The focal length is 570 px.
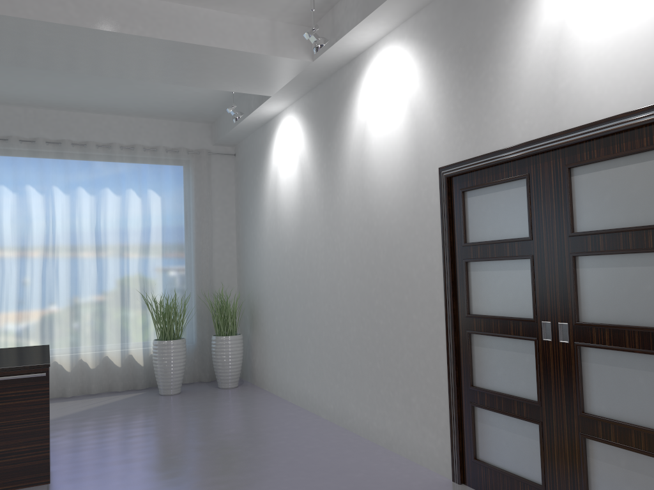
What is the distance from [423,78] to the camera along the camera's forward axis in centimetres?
395

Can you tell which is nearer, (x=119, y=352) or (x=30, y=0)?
(x=30, y=0)

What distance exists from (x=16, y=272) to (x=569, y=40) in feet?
20.5

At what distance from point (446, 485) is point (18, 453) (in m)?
2.71

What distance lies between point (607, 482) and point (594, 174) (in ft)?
4.87

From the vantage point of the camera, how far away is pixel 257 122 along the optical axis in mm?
6704

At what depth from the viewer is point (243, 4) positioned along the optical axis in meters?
4.42

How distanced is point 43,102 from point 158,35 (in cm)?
312

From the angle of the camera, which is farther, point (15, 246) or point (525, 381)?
point (15, 246)

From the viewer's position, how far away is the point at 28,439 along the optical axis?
3.58 m

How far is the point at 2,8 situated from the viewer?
3.84 metres

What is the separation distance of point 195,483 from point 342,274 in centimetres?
210

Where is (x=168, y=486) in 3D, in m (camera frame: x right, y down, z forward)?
(-1.05, 1.60, 3.76)

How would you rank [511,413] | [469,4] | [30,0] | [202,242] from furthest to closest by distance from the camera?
[202,242]
[30,0]
[469,4]
[511,413]

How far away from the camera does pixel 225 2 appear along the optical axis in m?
4.39

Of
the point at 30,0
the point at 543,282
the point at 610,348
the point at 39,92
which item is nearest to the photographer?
the point at 610,348

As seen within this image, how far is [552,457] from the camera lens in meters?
2.99

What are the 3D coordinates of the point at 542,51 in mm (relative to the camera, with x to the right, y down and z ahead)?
(1142, -1027, 3001)

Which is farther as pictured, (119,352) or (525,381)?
(119,352)

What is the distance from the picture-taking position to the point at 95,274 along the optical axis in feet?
22.8

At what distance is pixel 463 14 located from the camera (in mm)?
3567

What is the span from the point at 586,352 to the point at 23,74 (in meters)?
5.74

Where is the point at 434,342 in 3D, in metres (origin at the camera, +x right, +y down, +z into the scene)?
(0.73, 0.67, 3.85)
